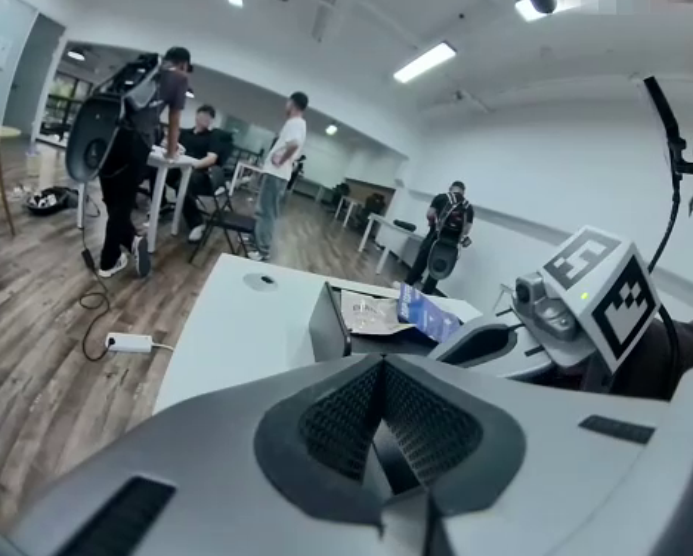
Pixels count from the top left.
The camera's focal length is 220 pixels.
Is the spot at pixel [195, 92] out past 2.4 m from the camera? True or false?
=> true
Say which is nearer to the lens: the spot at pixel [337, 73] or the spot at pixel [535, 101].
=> The spot at pixel [535, 101], I think.
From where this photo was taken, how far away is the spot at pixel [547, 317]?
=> 0.12 m.
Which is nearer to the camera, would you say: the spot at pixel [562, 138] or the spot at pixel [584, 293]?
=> The spot at pixel [584, 293] is the nearer one.
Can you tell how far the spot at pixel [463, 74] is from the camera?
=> 2.10 m, roughly.
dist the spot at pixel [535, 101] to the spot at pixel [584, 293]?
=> I'd say 3.55 m.
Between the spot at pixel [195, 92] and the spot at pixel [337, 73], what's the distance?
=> 2.86 m or so.
